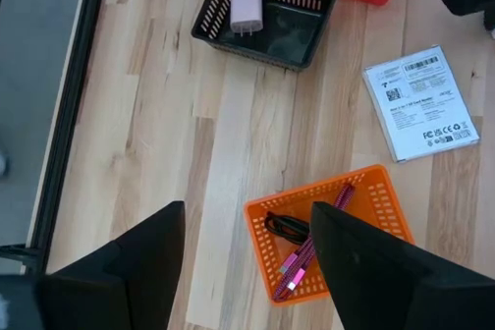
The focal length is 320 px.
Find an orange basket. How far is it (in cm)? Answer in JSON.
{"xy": [336, 193], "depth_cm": 37.7}
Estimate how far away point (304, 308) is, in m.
0.377
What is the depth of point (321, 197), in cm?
38.3
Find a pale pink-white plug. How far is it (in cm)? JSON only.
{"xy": [247, 9], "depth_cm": 41.7}
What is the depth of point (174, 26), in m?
0.476
